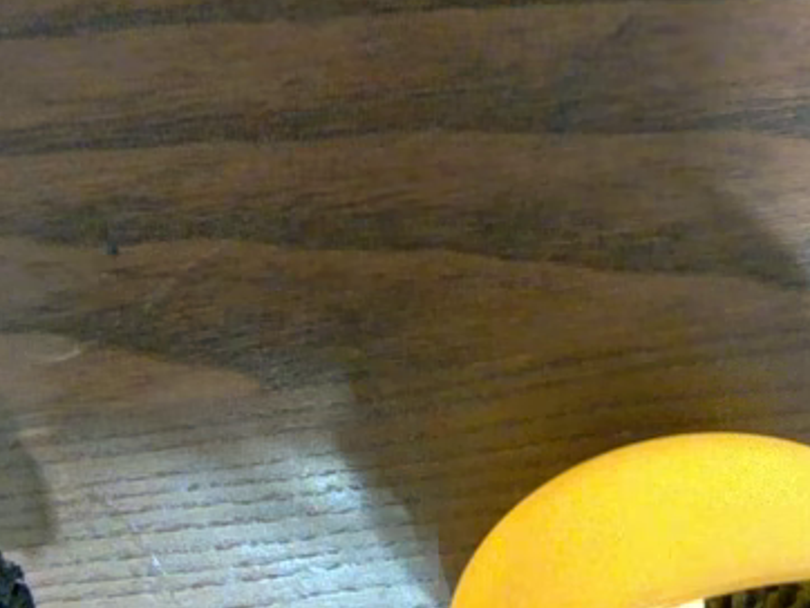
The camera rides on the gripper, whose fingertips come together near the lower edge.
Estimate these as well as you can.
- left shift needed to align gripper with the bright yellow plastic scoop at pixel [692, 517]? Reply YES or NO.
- NO
